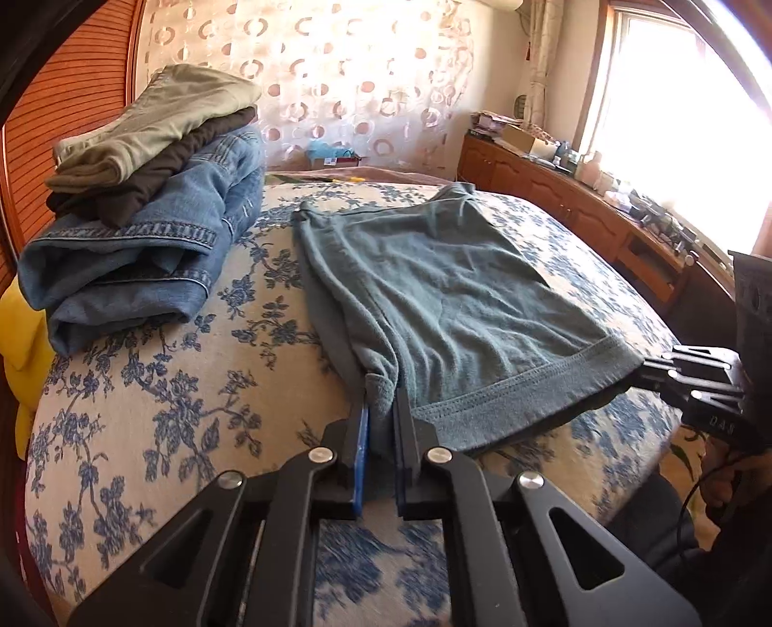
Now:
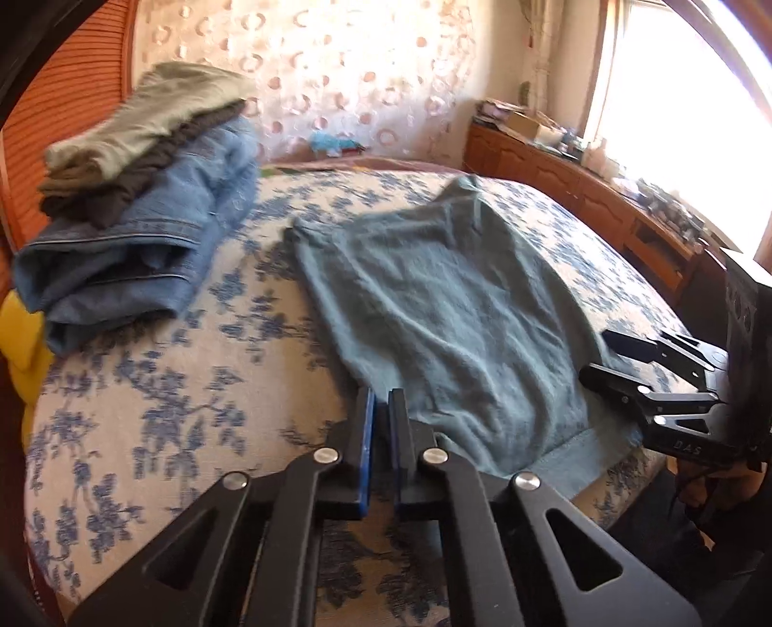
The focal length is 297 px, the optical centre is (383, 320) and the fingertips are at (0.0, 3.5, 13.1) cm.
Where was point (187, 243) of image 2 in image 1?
[202, 248]
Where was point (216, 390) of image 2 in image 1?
[230, 394]
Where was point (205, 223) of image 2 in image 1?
[220, 228]
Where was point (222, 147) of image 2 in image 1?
[233, 153]
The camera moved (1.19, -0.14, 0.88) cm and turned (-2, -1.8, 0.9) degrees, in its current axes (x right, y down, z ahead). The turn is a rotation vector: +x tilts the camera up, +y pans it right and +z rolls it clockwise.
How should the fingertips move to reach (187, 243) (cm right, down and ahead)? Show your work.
Same point in image 1: (202, 248)
Lens distortion: too large to triangulate
Depth by eye ≈ 14.9 cm
Right of the camera ≈ -12.1 cm
Down from the camera ≈ -4.7 cm
From the fingertips = (right, down, depth) - fingertips = (-12.1, -4.7, 14.9) - (0.0, 3.5, 13.1) = (-12.1, -8.2, 1.8) cm
Between the fingers? no
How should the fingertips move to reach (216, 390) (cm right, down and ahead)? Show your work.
Same point in image 1: (230, 394)
Lens distortion: too large to triangulate
Depth by eye ≈ 14.2 cm
Right of the camera ≈ -9.2 cm
Down from the camera ≈ 3.9 cm
From the fingertips = (right, down, depth) - fingertips = (-9.2, 3.9, 14.2) - (0.0, 3.5, 13.1) = (-9.2, 0.4, 1.1) cm
Between the fingers? no
